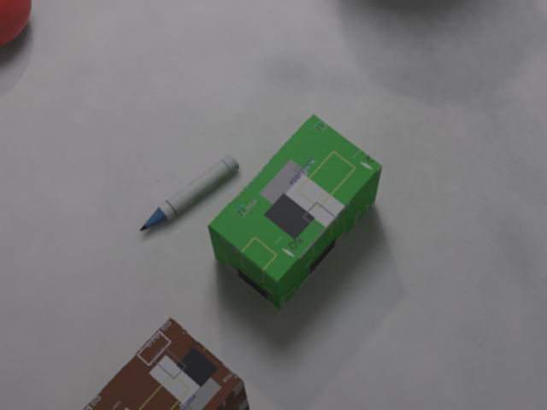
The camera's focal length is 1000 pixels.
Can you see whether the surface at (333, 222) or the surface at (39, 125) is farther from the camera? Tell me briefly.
The surface at (39, 125), I'd say.

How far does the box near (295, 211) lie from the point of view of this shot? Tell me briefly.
Estimated at 750 millimeters.

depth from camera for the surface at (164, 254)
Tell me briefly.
Somewhere near 821 millimeters.

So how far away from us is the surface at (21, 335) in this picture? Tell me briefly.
Depth: 798 millimeters.

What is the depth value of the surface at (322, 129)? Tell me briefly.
Somewhere near 774 millimeters.

